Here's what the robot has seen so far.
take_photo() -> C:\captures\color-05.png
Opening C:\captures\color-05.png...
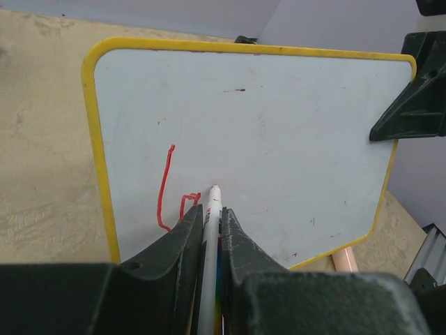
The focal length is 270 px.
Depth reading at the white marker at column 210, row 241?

12.0 centimeters.

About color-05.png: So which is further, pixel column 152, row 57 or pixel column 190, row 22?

Pixel column 190, row 22.

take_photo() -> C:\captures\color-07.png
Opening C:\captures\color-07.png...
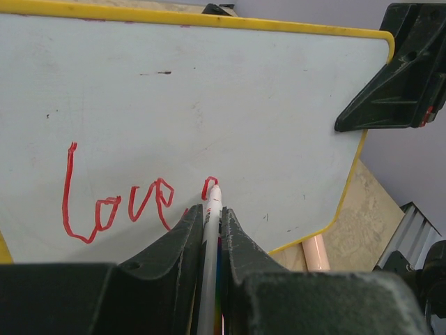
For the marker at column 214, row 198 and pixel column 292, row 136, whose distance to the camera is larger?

Pixel column 292, row 136.

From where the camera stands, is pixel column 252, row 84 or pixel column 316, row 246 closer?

Pixel column 252, row 84.

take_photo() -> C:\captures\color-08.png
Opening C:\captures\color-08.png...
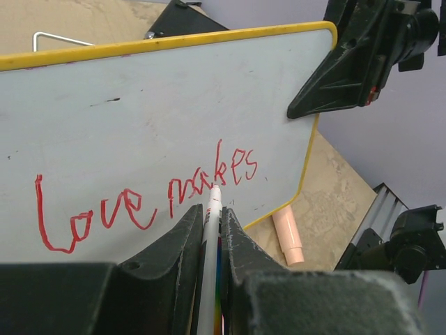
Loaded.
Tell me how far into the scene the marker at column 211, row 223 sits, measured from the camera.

12.8 centimeters.

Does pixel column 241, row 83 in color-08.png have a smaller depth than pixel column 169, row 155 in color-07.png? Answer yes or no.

No.

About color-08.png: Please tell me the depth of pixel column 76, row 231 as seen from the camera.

17.5 centimeters.

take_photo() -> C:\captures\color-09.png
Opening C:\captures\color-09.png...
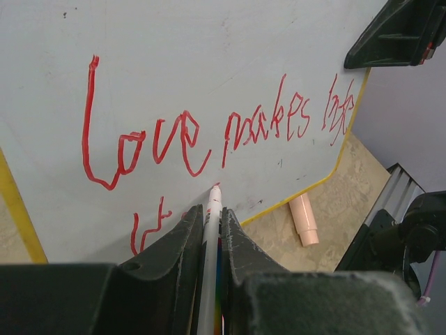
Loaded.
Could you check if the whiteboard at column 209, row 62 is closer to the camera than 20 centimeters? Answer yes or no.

Yes.

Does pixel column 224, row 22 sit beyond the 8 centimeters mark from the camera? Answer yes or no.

Yes.

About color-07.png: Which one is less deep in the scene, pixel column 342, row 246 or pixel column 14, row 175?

Pixel column 14, row 175.

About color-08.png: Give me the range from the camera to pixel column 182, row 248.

8.7 centimeters.

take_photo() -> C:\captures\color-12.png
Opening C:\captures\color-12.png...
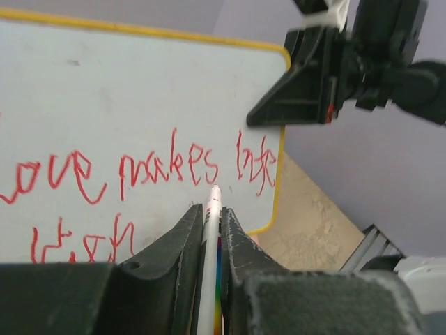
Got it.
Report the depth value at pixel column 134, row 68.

21.1 centimeters.

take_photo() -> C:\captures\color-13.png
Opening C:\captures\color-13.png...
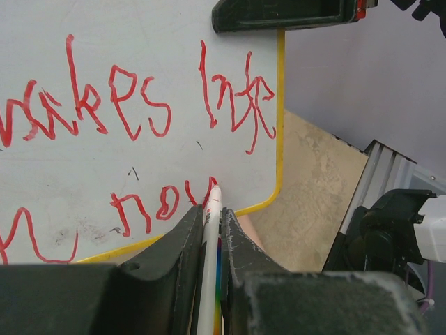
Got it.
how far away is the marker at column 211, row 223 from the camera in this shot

12.8 centimeters.

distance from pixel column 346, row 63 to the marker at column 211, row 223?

53.2 centimeters.

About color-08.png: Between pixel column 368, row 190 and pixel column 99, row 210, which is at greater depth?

Pixel column 368, row 190.

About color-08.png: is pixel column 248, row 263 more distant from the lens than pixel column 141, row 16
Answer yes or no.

No.

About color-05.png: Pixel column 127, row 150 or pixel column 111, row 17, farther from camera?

Pixel column 111, row 17.

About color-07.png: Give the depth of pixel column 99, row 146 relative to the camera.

15.3 centimeters.

